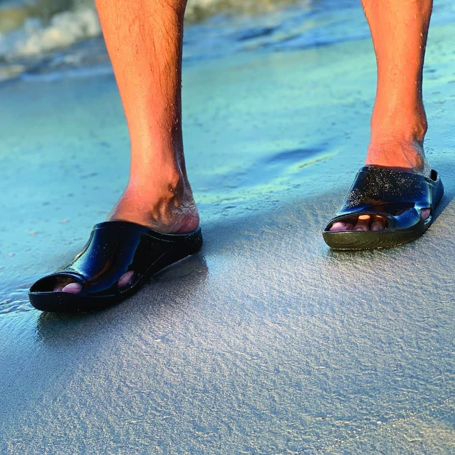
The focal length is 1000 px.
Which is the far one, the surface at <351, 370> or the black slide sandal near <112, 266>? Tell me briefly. The black slide sandal near <112, 266>.
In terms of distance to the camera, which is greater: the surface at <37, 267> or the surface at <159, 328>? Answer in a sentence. I think the surface at <37, 267>.
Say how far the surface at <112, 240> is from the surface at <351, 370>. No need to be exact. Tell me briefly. Somewhere around 0.4 metres.
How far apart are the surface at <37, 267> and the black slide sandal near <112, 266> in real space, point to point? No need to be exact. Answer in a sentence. It's about 0.2 metres.
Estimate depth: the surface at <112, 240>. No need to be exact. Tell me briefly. 1.4 metres.
